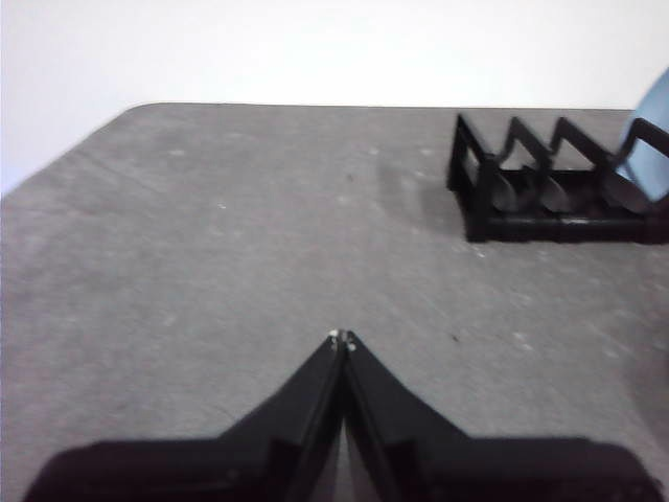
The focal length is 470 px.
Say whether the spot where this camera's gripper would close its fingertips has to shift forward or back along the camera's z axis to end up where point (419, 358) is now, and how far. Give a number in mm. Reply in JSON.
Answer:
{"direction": "forward", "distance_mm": 158}

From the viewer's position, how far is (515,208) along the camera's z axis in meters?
0.410

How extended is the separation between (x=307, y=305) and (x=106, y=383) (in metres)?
0.131

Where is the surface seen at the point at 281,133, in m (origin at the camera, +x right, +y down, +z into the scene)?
(-0.081, -0.158, 0.635)

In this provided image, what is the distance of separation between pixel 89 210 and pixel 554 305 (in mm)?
408

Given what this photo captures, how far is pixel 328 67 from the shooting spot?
2.378ft

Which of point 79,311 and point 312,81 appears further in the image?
point 312,81

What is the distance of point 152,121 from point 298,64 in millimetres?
231

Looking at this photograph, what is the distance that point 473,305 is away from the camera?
0.333 m

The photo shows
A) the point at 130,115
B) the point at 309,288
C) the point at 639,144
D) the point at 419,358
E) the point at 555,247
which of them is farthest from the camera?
the point at 130,115

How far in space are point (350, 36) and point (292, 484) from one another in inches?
28.52

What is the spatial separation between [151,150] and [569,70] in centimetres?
61.0

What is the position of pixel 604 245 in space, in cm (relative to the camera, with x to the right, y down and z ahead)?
(22.1, -0.6, 40.3)

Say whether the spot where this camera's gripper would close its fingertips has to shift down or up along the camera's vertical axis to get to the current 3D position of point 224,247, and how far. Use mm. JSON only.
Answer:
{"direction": "up", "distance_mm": 31}

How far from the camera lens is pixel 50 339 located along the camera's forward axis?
30.0 cm

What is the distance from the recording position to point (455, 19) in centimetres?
68.7

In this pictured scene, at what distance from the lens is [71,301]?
33.2cm

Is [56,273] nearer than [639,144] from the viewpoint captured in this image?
Yes

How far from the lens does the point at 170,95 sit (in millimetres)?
747

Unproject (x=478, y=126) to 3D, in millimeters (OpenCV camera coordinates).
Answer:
(191, -177, 670)

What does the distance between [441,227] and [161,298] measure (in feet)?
0.788

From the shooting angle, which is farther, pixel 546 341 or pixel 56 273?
pixel 56 273

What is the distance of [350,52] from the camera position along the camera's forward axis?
0.713m

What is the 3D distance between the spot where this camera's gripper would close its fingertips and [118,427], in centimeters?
17.5

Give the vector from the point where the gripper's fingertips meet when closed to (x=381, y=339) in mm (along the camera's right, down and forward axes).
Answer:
(25, 29, 171)

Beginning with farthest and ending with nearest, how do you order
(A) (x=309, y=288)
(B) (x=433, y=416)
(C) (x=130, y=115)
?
(C) (x=130, y=115)
(A) (x=309, y=288)
(B) (x=433, y=416)

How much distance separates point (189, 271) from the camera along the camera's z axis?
364 mm
